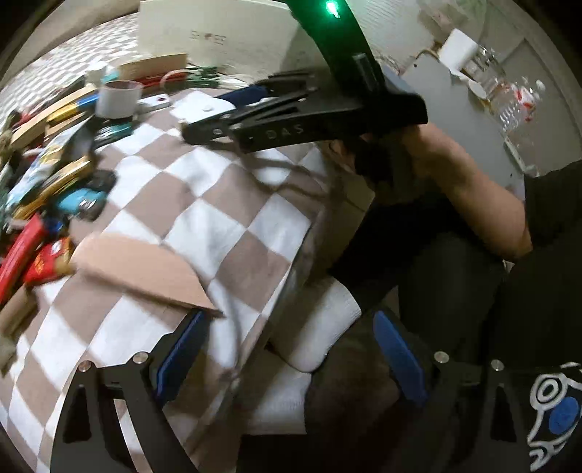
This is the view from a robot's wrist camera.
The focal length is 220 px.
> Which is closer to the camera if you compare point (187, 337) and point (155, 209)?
Point (187, 337).
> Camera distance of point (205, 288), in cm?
11.6 cm.
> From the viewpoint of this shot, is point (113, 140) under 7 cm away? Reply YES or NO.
NO.
